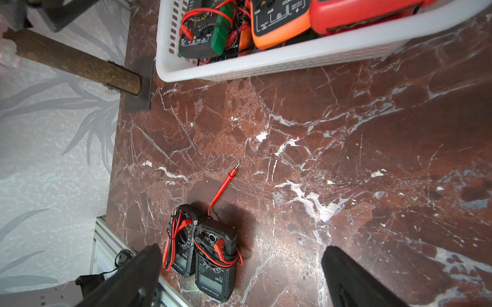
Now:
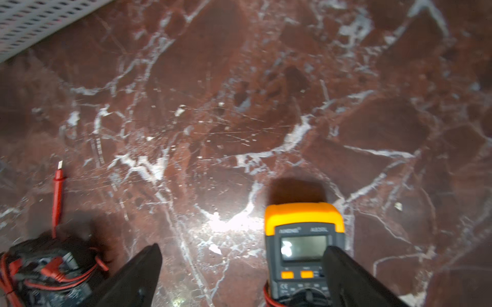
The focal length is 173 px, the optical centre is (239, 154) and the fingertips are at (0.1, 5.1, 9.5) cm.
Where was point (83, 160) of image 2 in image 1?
[255, 170]
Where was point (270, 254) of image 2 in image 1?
out of view
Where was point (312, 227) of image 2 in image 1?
out of view
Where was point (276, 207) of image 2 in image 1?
out of view
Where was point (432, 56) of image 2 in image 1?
out of view
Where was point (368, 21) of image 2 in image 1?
out of view
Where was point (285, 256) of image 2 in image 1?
out of view
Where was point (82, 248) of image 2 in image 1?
[235, 240]
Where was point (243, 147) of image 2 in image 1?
[453, 244]
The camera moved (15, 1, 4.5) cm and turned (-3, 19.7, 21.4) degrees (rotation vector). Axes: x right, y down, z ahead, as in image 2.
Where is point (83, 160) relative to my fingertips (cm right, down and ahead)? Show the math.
Match in image 1: (255, 170)
Lens distortion: small
Without the rotation = (255, 170) rotated by (3, -19.7, -21.4) degrees = (199, 165)
Shift in x = 199 − 83 = 116 px
Pixels from centre = 199 − 239 = -40 px
Depth = (focal length × move right − pixels from centre × move ahead) / shift = (173 × 15 − (-40) × 4.5) / 116 = (2595 − (-180)) / 116 = 2775 / 116 = 23.9 cm
Right of the camera = (x − centre x) × depth / focal length = (83 − 239) × 23.9 / 173 = -21.6 cm
Down from the camera = (y − centre y) × depth / focal length = (160 − 154) × 23.9 / 173 = 0.8 cm
Offset = (right, down, depth) − fingertips = (-21.6, 0.8, 23.9) − (0.1, 5.1, 9.5) = (-21.7, -4.3, 14.4) cm
Between the fingers? no
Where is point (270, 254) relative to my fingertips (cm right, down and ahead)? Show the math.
Match in image 1: out of view, so can't triangulate
Estimated depth ≈ 15.5 cm
Right of the camera ≈ 2.8 cm
Down from the camera ≈ 8.3 cm
Offset = (right, down, depth) − fingertips = (2.8, 8.3, 15.5) − (0.1, 5.1, 9.5) = (2.7, 3.2, 6.0) cm
Between the fingers? no
